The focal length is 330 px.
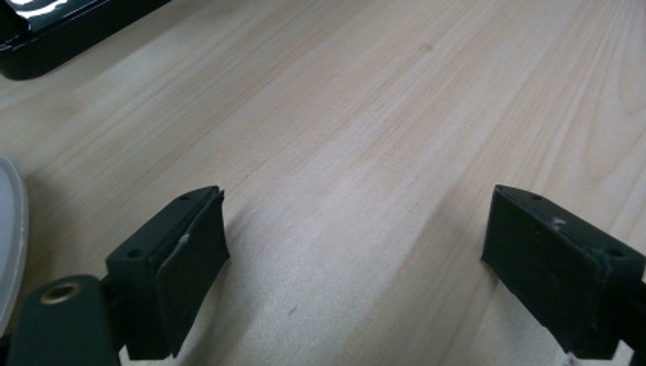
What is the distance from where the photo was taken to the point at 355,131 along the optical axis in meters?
0.124

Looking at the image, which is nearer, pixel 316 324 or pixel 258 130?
pixel 316 324

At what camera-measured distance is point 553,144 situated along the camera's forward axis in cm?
12.2

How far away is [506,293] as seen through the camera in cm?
9.6

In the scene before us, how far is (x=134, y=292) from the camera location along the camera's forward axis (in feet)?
0.197

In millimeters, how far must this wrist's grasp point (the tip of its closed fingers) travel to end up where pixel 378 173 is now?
15

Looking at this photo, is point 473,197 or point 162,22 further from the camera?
point 162,22

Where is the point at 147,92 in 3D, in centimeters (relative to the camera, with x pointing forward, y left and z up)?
(13.3, 7.1, 3.7)

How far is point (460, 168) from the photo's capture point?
0.117 metres

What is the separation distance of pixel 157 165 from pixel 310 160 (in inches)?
2.13

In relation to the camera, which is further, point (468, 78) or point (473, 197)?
point (468, 78)

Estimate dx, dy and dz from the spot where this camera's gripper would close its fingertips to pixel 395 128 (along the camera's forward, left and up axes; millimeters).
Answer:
(11, -17, 28)

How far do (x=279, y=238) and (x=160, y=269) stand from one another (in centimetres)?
4.6

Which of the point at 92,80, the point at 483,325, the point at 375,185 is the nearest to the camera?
the point at 483,325

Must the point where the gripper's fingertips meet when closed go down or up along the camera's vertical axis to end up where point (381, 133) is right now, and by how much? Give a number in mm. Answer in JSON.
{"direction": "up", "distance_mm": 26}

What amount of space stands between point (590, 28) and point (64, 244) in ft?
0.759

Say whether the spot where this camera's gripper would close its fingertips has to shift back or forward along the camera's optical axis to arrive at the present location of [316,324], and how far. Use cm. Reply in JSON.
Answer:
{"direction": "back", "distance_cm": 2.1}

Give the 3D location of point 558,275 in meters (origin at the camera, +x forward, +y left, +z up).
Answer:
(0.063, -0.045, -0.018)

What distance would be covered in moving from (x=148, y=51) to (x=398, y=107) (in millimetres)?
111

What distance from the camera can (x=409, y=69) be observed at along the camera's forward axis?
5.51 inches

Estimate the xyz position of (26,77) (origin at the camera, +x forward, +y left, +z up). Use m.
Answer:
(0.135, 0.122, 0.044)

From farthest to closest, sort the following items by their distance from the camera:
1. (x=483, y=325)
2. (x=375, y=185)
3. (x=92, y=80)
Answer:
(x=92, y=80) > (x=375, y=185) > (x=483, y=325)

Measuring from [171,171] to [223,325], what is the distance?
56mm

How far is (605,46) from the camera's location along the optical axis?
0.148 meters

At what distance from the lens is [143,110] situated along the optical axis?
0.129 m

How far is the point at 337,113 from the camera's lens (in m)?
0.128

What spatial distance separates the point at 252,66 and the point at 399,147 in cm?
7.1
